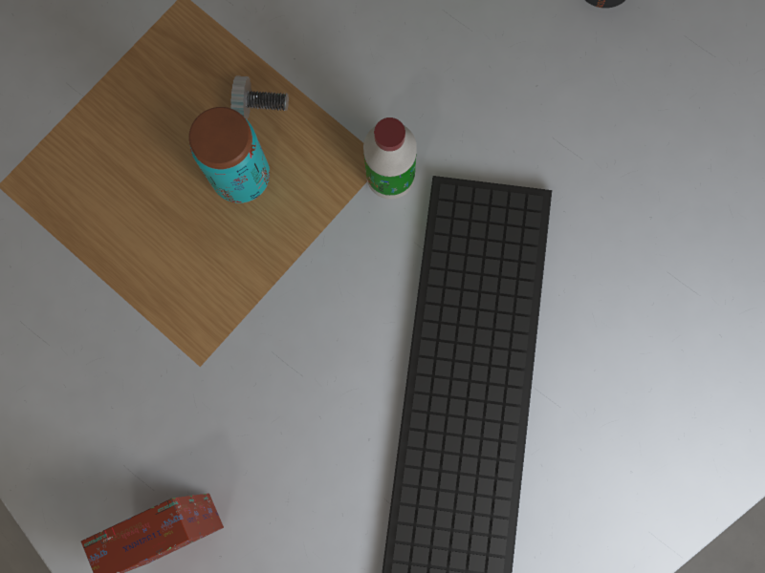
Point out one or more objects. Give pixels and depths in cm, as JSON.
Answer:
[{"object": "keyboard", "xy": [469, 380], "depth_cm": 101.3}, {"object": "bolt", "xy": [254, 98], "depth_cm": 105.7}]

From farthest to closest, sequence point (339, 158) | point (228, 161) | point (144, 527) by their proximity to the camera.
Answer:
point (339, 158), point (228, 161), point (144, 527)

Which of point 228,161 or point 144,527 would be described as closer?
point 144,527

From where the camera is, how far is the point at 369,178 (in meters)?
1.027

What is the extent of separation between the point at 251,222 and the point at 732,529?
107.7 centimetres

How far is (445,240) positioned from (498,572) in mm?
346

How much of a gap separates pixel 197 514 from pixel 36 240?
36.7 centimetres

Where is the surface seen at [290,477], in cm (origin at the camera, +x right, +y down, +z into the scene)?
(-9.6, 19.9, 101.1)

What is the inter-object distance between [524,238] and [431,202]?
0.349 ft

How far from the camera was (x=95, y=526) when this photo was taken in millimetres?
1005

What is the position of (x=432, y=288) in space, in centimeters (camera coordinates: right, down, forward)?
(5.3, 0.3, 102.9)

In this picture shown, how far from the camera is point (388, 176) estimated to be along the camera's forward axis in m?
0.981

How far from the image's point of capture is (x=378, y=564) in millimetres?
994

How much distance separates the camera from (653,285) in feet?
3.422

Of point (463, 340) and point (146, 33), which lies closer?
point (463, 340)

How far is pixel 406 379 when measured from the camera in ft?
3.333

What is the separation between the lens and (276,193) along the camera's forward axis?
42.04 inches

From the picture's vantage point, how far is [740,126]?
107.4 cm
